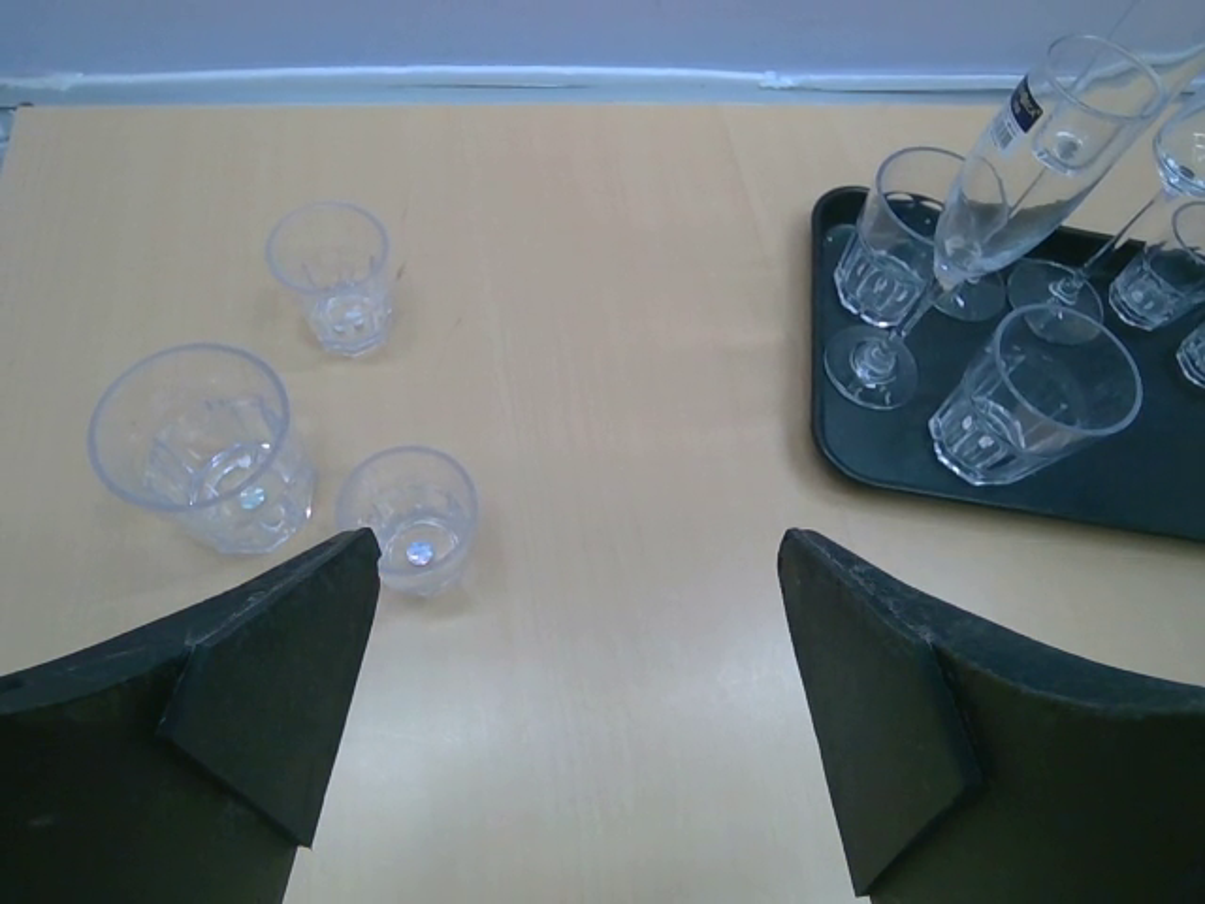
With image rows numbered from the top starting at zero, is the row number of the small tumbler at <328, 249> smaller than that of the short tumbler at <194, 443>?
Yes.
To fix the centring error on the short tumbler at <194, 443>, should the camera be rotated right or left?
Left.
Does the black tray at <1136, 481> appear somewhere other than left of the photo's centre?
Yes.
